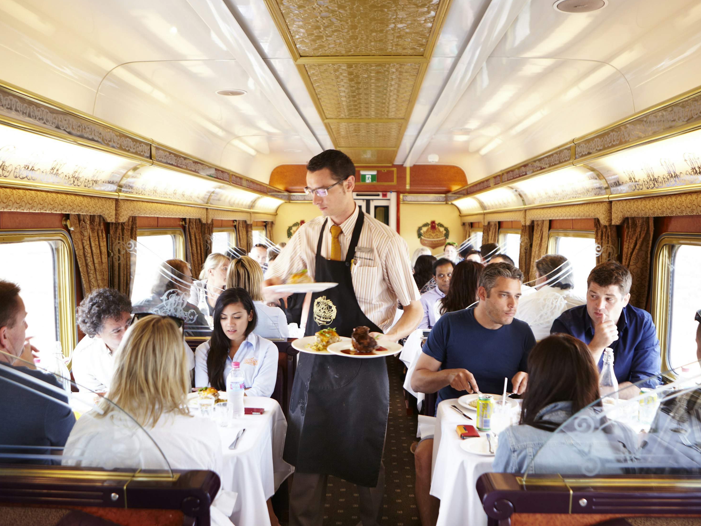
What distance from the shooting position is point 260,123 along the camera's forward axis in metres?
7.74

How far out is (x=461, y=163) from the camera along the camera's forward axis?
12257 mm

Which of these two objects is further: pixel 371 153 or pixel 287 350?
pixel 371 153

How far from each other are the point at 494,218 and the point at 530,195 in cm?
272

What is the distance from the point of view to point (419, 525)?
11.5 ft

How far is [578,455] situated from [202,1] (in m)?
2.94

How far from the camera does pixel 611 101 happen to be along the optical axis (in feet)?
15.5

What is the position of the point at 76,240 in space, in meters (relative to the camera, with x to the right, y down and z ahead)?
(-2.42, -0.20, 4.66)

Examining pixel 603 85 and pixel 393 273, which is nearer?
pixel 393 273

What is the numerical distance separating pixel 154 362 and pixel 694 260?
13.7ft

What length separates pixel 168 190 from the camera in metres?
6.56

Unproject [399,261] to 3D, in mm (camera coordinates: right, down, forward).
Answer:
(269, -9, 2845)

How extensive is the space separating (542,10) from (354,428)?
9.26 feet

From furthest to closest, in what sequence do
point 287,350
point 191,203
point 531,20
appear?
point 191,203 > point 287,350 > point 531,20

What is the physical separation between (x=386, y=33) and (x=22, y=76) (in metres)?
2.37

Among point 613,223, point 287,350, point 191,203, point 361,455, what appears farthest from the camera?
point 191,203

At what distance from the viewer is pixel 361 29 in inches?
130

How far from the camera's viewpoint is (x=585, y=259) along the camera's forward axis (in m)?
6.37

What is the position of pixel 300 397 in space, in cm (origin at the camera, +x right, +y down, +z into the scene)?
(-29, 77, 298)

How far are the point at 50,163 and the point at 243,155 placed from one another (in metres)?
6.79

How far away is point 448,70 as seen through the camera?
434cm

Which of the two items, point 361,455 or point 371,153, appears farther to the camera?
point 371,153

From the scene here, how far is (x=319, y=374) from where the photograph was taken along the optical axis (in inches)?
111
